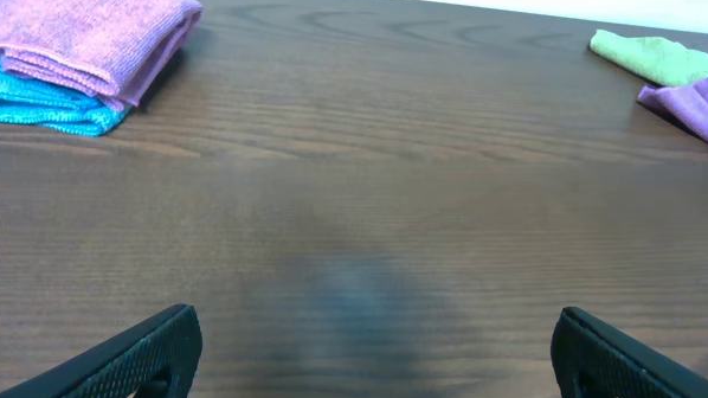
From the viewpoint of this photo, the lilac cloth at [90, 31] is 11.1 inches away.
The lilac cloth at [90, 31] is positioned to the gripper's left.
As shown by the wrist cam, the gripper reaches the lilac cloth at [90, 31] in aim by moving up.
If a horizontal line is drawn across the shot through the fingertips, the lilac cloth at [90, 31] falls above it.
